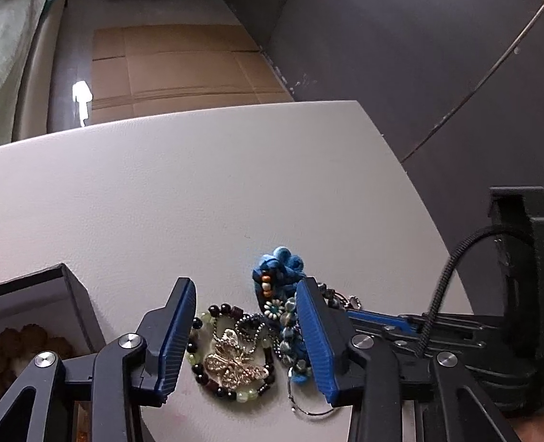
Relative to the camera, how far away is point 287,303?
0.628 ft

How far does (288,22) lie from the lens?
90.7 centimetres

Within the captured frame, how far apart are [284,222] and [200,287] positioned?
3.37 inches

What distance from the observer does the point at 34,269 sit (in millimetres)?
148

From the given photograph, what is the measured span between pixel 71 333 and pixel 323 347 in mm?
145

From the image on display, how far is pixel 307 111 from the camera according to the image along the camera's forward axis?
30.7cm

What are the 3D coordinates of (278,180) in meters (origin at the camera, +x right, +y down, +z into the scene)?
(0.006, -0.034, 0.252)

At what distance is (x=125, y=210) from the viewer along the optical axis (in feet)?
0.63

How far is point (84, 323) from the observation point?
110 millimetres

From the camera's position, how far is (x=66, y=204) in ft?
0.57

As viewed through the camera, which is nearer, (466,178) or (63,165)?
(63,165)

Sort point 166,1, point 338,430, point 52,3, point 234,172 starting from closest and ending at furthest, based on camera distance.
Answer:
1. point 338,430
2. point 234,172
3. point 52,3
4. point 166,1

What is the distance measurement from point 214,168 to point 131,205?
2.90 inches

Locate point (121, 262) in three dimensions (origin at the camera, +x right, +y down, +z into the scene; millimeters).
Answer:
(-99, 28, 176)

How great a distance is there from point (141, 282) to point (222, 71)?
983 millimetres

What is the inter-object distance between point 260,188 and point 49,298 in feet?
0.58

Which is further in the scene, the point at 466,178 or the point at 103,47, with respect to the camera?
the point at 103,47

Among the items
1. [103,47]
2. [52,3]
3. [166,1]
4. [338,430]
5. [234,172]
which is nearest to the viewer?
[338,430]

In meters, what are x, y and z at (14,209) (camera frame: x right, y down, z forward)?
(-0.188, -0.006, 0.155)

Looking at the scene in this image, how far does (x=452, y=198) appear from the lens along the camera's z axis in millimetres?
590

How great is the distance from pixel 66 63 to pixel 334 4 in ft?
3.05

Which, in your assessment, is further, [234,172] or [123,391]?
[234,172]

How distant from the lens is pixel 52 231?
16.4 centimetres
